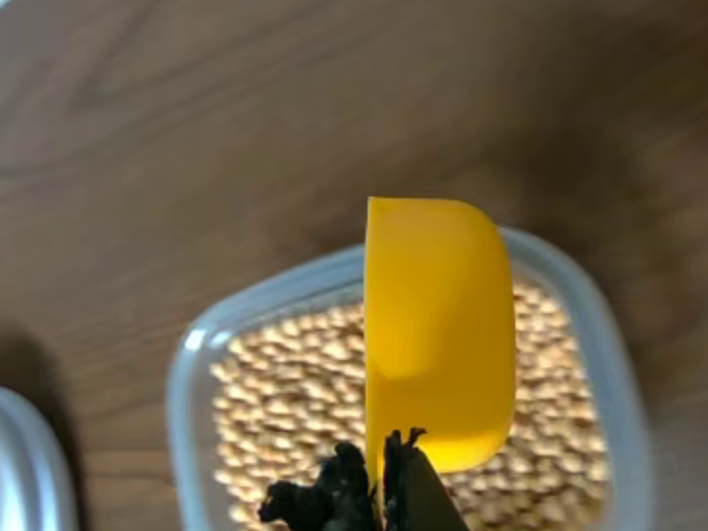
Q1. Of pixel <594, 271> and pixel <82, 51>, which is a longer way from the camera?
A1. Pixel <82, 51> is the more distant one.

Q2. Is the separation between pixel <290, 107> and the camera under 0.6 metres?
A2. Yes

Q3. Is the distance from the camera to pixel <339, 211> greater than the distance to pixel <621, 236>?
A3. Yes

Q4. Need the farther of pixel <22, 84> and pixel <199, 18> from the camera.
A4. That would be pixel <22, 84>.

Q5. How far do you reckon pixel <22, 84> is from pixel <339, 211>?
A5. It's about 0.267 metres.

